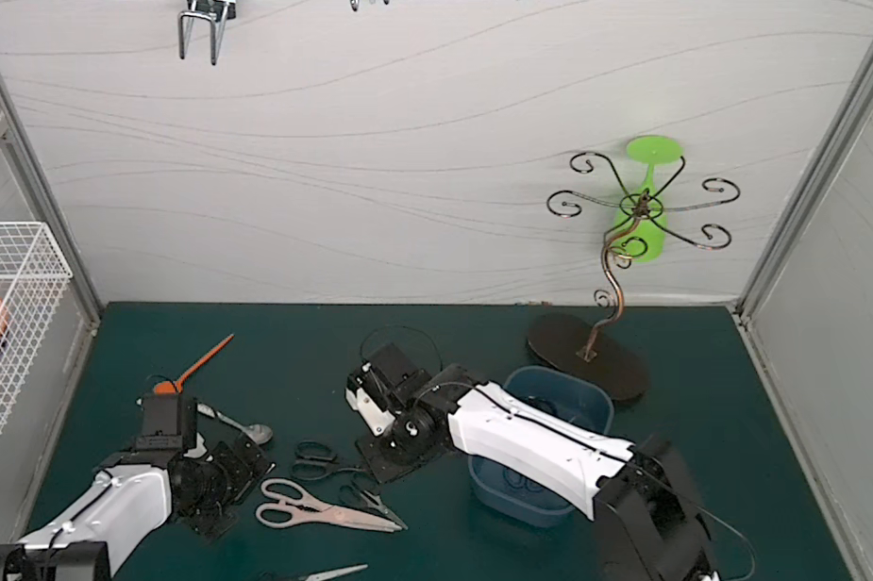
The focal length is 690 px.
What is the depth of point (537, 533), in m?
0.962
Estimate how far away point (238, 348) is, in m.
1.181
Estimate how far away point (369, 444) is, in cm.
86.1
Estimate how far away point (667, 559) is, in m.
0.578
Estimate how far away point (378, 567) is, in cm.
93.2
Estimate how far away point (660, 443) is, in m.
0.592
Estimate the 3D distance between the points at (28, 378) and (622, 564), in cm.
61.6
